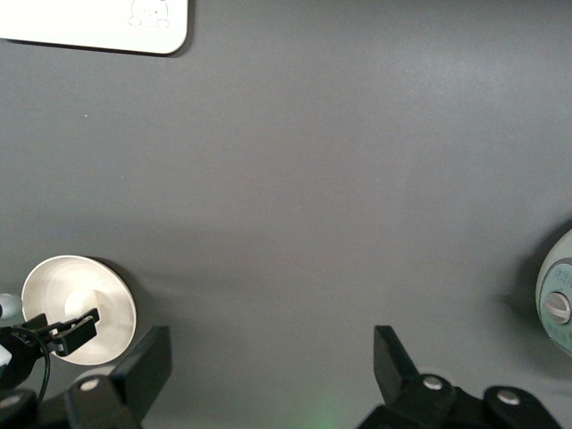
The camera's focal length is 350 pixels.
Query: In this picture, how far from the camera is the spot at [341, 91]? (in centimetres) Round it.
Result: Around 49 centimeters
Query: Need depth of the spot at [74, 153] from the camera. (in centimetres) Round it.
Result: Around 54 centimeters
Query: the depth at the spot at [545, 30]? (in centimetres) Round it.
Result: Around 45 centimeters
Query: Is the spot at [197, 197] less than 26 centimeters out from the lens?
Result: No
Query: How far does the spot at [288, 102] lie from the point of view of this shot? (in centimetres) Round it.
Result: Around 50 centimeters
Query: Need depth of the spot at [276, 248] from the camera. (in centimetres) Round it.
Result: Around 55 centimeters
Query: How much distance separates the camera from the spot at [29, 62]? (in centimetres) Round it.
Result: Around 52 centimeters
